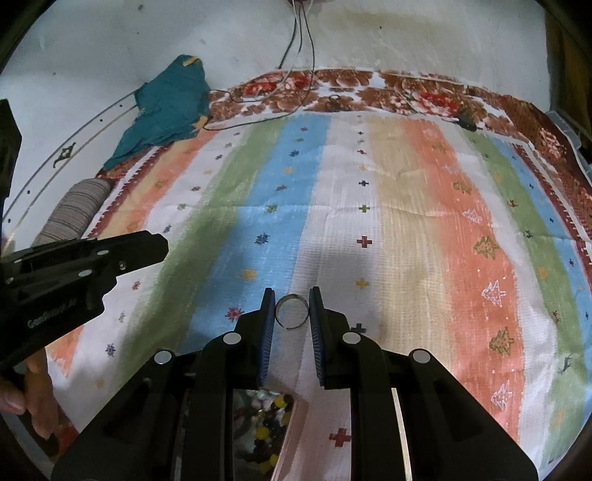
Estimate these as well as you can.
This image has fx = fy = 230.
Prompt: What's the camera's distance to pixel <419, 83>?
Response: ~23.1 inches

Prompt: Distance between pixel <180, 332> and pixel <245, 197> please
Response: ~9.8 inches

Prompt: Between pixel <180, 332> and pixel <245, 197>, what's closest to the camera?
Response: pixel <180, 332>

